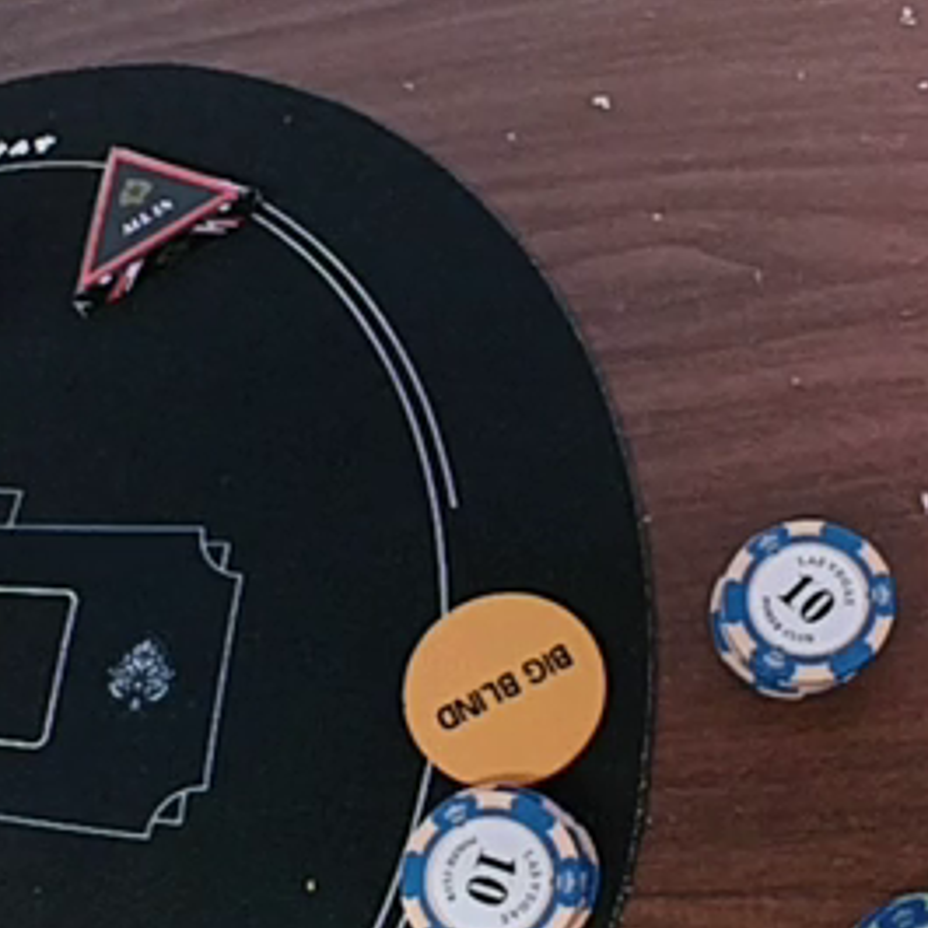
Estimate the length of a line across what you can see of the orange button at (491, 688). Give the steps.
Real size ~ 4.8 cm
Endpoints: (404, 688), (604, 688)
Size in the image = 604 - 404 = 200 px
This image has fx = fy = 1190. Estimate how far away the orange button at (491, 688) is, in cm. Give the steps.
Distance from the camera = focal length * real size / size in the image = 1190 * 4.8 / 200 = 28.6 cm
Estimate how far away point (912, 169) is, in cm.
34.9
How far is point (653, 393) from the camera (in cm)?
32.0
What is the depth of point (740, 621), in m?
0.264
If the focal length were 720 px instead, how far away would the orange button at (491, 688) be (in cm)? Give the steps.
Distance from the camera = focal length * real size / size in the image = 720 * 4.8 / 200 = 17.3 cm
